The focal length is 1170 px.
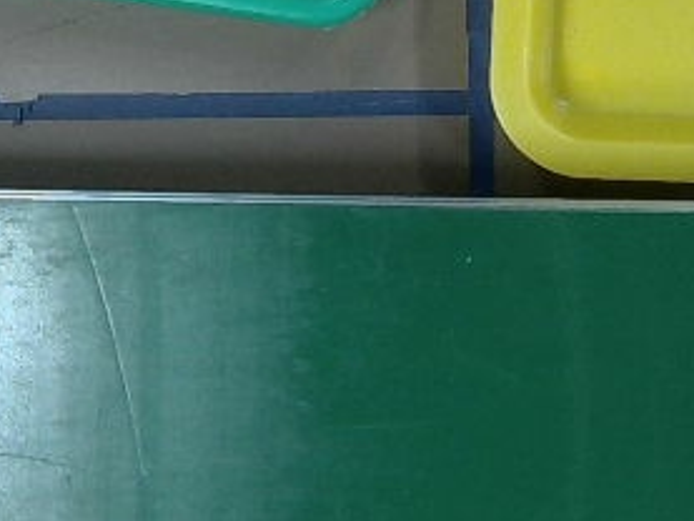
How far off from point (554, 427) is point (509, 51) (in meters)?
0.135

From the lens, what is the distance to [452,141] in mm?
453

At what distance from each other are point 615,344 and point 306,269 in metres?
0.107

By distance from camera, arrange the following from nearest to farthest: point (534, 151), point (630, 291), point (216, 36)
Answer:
point (630, 291) < point (534, 151) < point (216, 36)

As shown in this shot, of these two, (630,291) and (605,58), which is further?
(605,58)

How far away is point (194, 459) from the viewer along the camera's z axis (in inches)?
16.09

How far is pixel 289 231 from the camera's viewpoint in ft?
1.290

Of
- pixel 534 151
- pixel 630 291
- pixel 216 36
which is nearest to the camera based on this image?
pixel 630 291

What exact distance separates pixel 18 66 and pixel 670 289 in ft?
0.863

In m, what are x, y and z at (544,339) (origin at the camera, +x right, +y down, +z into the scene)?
(0.067, 0.027, 0.392)

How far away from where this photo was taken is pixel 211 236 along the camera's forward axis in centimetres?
39.6

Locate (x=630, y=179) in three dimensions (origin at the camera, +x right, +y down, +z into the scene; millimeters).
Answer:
(104, -30, 421)

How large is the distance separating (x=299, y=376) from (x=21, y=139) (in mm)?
157

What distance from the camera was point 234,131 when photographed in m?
0.460

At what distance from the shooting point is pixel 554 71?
1.450ft

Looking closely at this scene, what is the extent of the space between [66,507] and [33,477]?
0.015 metres

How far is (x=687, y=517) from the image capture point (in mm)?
398

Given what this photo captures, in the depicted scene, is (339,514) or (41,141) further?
(41,141)

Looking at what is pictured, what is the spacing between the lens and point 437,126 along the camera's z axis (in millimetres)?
453

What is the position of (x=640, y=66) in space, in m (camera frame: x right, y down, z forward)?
(0.113, -0.075, 0.441)

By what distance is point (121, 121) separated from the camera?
463mm

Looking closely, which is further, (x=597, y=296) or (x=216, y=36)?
(x=216, y=36)

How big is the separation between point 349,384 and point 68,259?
0.104 m
